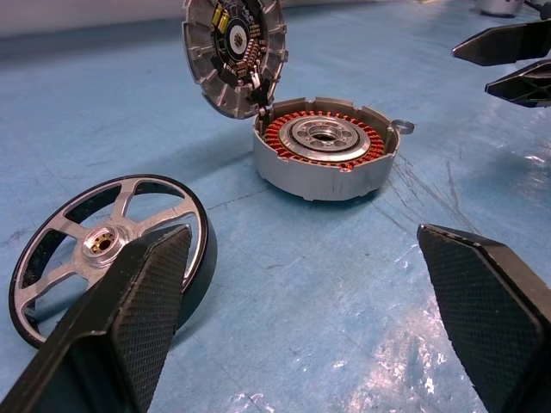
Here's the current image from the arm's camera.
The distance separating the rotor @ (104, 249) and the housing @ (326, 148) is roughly 13.5 centimeters.
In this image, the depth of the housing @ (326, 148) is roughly 20.9 centimeters.
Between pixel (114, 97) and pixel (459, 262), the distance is 32.7 centimeters.
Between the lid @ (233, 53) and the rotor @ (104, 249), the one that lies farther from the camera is the lid.
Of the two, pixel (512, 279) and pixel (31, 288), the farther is pixel (31, 288).
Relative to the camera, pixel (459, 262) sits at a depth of 8.3 centimeters.
